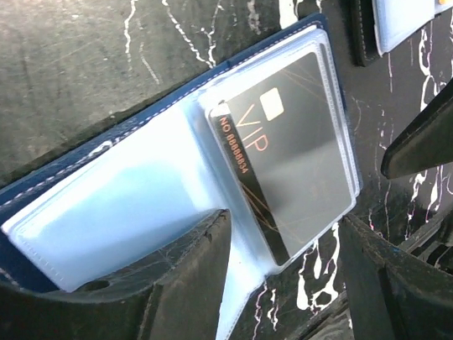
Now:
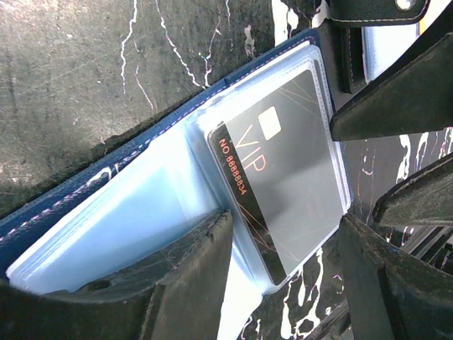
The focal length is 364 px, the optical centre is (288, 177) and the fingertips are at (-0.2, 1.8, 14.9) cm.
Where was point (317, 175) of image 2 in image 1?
[323, 158]
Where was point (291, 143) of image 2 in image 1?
[294, 124]
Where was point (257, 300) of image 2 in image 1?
[259, 282]
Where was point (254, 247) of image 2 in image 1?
[256, 226]
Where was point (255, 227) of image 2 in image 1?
[257, 206]
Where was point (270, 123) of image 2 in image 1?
[272, 104]
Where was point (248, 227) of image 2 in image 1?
[249, 206]
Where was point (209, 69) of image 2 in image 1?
[213, 44]
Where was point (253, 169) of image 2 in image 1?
[255, 148]
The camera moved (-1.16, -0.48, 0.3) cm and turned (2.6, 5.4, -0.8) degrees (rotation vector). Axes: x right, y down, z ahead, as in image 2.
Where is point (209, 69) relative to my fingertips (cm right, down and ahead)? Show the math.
Same point in image 1: (213, 44)
Lens distortion: small
With the camera's turn undone = (213, 44) rotated by (-2.6, -5.4, 0.8) degrees = (180, 58)
Parallax in x = 180 - 209 = -29 px
Pixels from centre = 180 - 288 = -108 px
Depth = (focal length · move right - pixels from centre · move ahead) / parallax = (364 · (-1.16) - (-108) · 0.3) / (-29) = (-422.24 - (-32.4)) / (-29) = -389.84 / (-29) = 13.4 cm
Right of the camera = (x - centre x) · depth / focal length = (209 - 288) · 13.4 / 364 = -2.9 cm
Down from the camera = (y - centre y) · depth / focal length = (69 - 177) · 13.4 / 364 = -4.0 cm
From the fingertips = (right, down, depth) - fingertips = (-2.9, -4.0, 13.4) - (-0.2, 1.8, 14.9) = (-2.7, -5.8, -1.5) cm
Would the fingertips close on that exact spot? no
